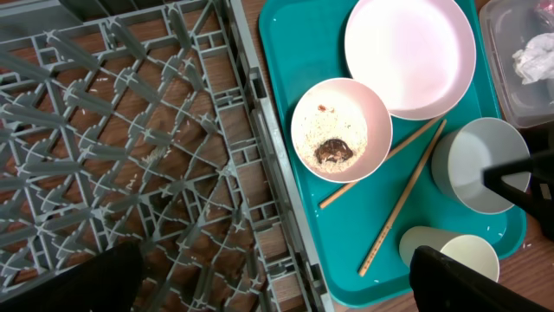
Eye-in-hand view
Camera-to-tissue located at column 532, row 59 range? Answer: 15.5 in
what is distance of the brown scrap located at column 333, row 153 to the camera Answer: 13.4 in
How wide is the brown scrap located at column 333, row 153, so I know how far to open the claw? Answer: 1.1 in
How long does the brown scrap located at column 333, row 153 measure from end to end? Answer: 1.7 in
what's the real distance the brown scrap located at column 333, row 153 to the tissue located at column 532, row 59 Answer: 12.9 in
